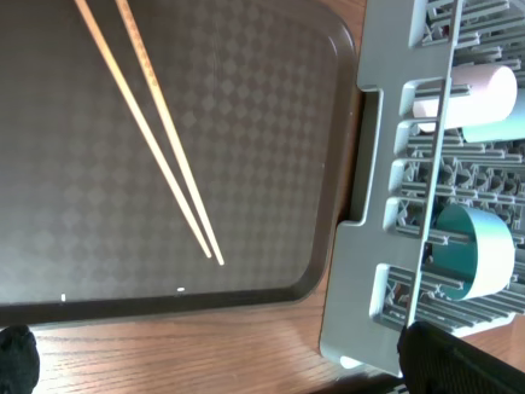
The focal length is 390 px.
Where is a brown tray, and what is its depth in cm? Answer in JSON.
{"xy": [1, 207], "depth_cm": 26.5}
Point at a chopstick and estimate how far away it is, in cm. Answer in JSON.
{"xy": [124, 12], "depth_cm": 29.2}
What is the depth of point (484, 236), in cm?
42.9
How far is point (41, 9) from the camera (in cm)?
26.1
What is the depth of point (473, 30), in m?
0.51
